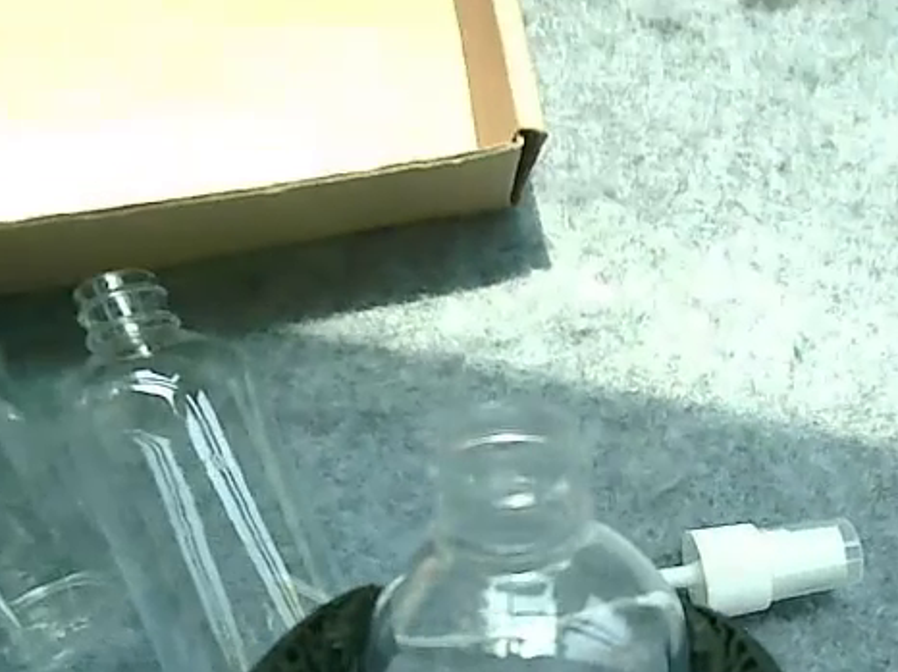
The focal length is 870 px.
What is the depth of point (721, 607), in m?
0.209
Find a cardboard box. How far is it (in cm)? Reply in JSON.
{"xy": [101, 131], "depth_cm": 21.7}
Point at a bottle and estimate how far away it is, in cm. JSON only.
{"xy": [182, 478], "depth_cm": 21.3}
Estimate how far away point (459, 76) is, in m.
0.231
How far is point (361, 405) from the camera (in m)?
0.220
